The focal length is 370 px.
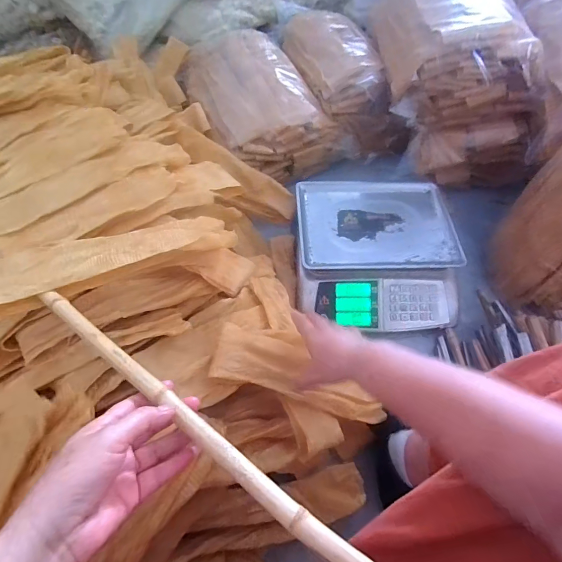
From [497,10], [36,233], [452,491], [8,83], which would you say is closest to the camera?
[452,491]

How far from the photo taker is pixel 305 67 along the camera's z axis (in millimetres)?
991

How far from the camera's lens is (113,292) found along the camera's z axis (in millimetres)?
510

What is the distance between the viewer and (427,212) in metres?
0.848

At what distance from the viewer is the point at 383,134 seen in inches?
40.73

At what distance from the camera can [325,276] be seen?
765 millimetres

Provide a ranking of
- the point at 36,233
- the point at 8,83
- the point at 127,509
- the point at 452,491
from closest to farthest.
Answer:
the point at 127,509, the point at 452,491, the point at 36,233, the point at 8,83

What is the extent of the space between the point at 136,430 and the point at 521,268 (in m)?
0.805

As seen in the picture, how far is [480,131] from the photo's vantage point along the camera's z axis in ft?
2.927

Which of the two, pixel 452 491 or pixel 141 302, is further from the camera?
pixel 141 302

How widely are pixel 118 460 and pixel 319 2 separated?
1.371 metres

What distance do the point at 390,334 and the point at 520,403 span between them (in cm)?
51.7

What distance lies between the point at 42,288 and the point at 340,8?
4.101 ft

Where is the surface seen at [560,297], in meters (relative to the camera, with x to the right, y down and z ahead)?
(0.575, 0.034, 0.758)

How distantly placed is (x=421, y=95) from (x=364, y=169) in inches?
10.44

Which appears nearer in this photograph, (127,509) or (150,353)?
(127,509)

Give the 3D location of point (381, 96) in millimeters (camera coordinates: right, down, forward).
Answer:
(247, -450, 902)

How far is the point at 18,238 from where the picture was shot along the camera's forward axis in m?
0.488

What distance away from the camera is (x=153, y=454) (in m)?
0.321

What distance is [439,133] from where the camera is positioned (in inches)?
35.85

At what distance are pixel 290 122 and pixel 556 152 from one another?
0.567 meters

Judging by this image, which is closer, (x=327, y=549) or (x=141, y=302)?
(x=327, y=549)

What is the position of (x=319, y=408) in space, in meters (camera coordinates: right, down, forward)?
(0.058, 0.191, 0.555)
